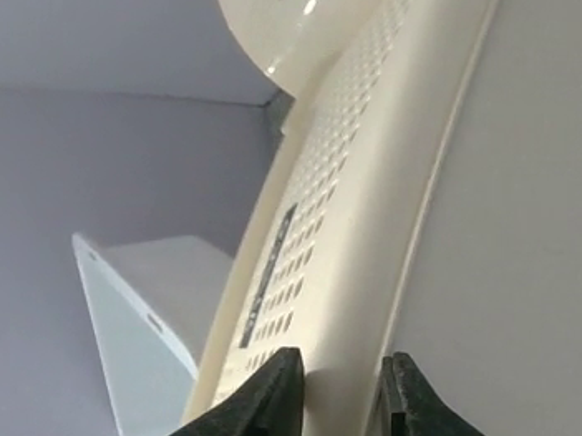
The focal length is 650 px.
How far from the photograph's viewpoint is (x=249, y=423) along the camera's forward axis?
0.308 feet

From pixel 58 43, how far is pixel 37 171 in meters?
0.17

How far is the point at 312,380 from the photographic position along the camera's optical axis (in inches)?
5.79

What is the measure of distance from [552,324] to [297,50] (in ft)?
0.97

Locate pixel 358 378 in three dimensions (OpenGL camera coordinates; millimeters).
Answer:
(15, -36, -143)

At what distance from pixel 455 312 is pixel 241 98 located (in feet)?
3.05

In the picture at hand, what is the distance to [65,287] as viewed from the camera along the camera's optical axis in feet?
2.93

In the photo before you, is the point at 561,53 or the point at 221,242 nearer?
the point at 561,53

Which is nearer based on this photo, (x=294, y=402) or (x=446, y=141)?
(x=294, y=402)

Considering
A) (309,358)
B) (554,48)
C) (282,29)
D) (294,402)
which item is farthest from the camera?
(282,29)

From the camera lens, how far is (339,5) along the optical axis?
384 mm

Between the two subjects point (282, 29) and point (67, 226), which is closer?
point (282, 29)

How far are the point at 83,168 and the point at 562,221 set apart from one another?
86.0 centimetres

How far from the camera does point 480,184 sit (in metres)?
0.17

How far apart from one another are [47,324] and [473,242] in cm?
80.6

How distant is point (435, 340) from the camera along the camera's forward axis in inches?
5.95

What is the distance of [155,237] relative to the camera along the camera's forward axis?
3.153 feet

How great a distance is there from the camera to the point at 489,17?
0.605ft

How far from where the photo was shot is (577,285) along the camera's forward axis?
0.17 m

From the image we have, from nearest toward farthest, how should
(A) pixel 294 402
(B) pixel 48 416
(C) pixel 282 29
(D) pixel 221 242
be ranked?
(A) pixel 294 402 < (C) pixel 282 29 < (B) pixel 48 416 < (D) pixel 221 242

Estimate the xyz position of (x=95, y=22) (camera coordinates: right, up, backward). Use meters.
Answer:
(-0.228, 0.229, -0.825)

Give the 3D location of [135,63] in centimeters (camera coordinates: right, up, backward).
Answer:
(-20.6, 20.4, -92.6)

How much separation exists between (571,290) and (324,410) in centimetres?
7.6
